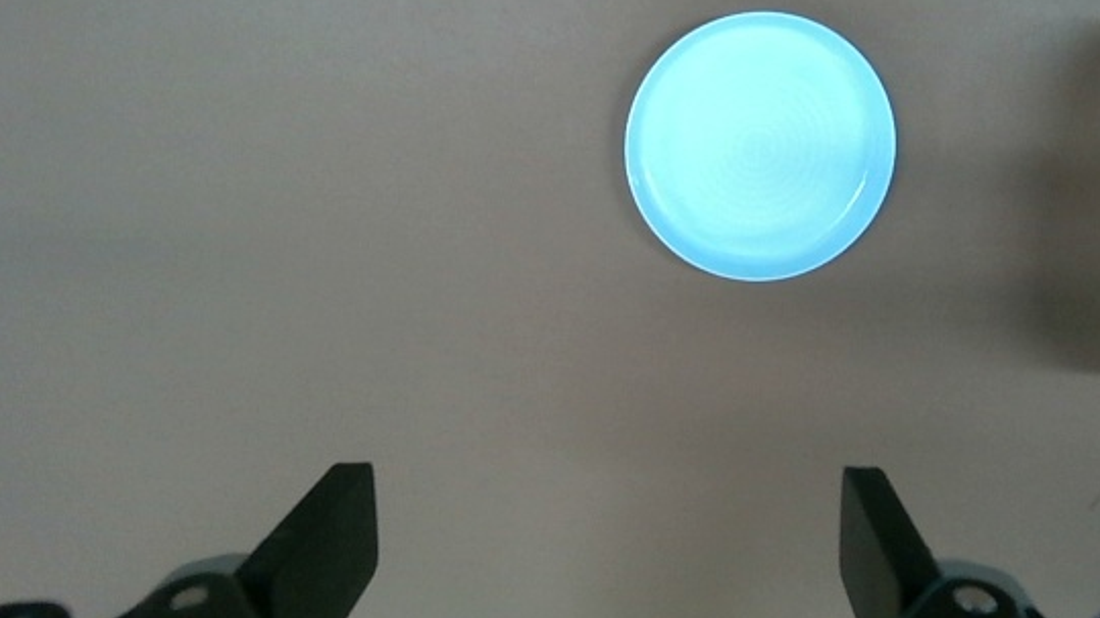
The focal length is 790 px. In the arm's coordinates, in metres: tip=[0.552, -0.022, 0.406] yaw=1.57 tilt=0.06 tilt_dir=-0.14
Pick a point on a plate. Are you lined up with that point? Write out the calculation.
Plate: at (762, 123)
Where the gripper would land: (647, 219)
Offset right in the picture ≈ 0.081 m
Offset up in the picture ≈ 0.065 m
Picture right, in the arm's axes = (cos(yaw), sin(yaw)) = (cos(1.57), sin(1.57)) = (0.001, 1.000)
Picture up, in the arm's axes = (-sin(yaw), cos(yaw)) = (-1.000, 0.001)
Move = offset right * picture right + offset up * picture up = 0.081 * (0.001, 1.000) + 0.065 * (-1.000, 0.001) = (-0.065, 0.081) m
Goal = tip + move = (0.552, -0.022) + (-0.065, 0.081) = (0.487, 0.059) m
Length of the move = sqrt((-0.065)^2 + 0.081^2) = 0.104 m
Lined up (within 0.02 m)? 0.104 >= 0.02, so no
